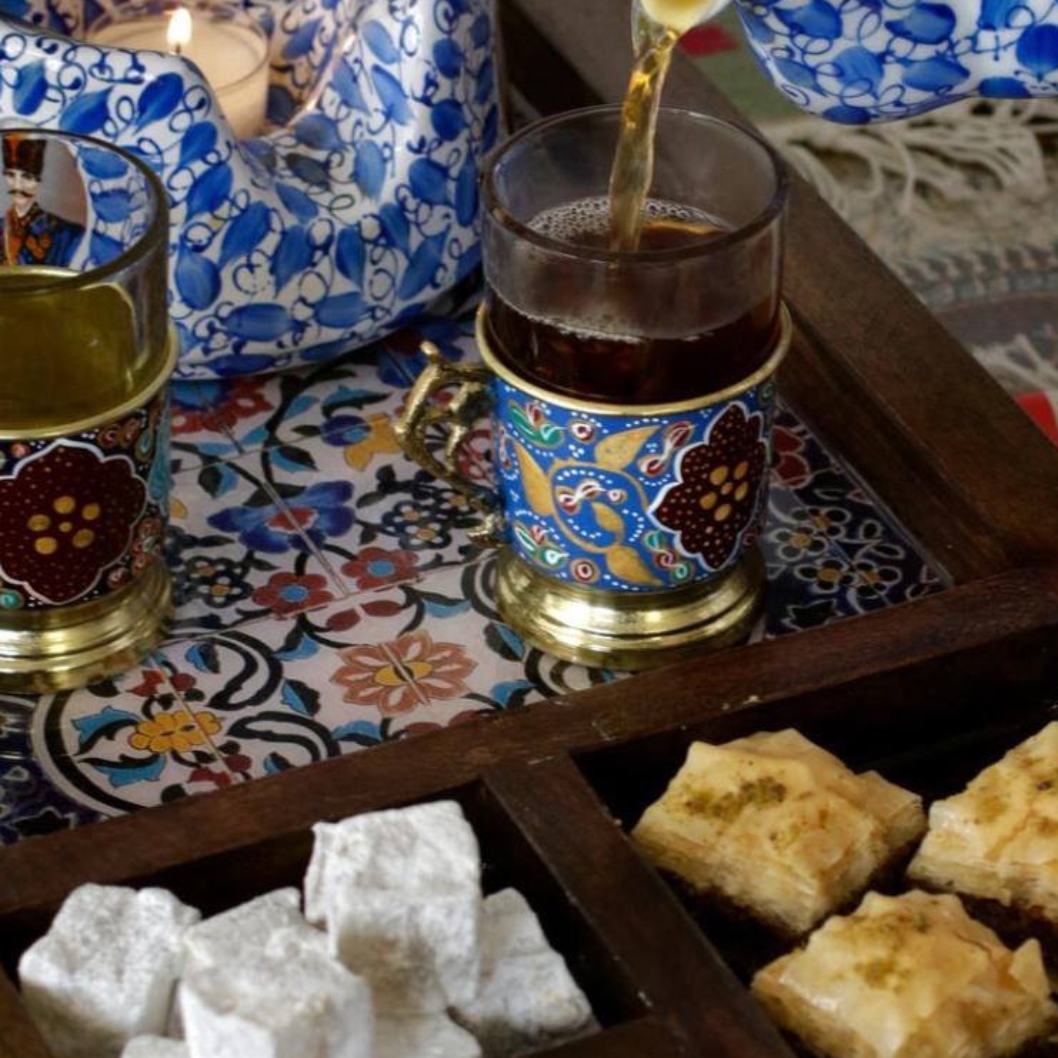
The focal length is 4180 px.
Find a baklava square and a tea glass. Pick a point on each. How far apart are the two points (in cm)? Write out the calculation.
Baklava square: pixel (914, 1003), depth ~ 67.4 cm
Tea glass: pixel (621, 387), depth ~ 75.5 cm
Gap in the image plane ~ 11.1 cm
Depth gap = 75.5 - 67.4 = 8.1 cm
Distance = sqrt(gap in the image plane**2 + depth gap**2) = sqrt(11.1**2 + 8.1**2) = 13.7 cm
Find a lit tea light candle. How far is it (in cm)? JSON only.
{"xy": [204, 50], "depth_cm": 91.3}
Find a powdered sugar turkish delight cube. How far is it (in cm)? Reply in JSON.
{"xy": [104, 974], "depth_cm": 67.1}
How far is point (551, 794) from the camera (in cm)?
71.7
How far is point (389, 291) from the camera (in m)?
0.87
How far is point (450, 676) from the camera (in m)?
0.79
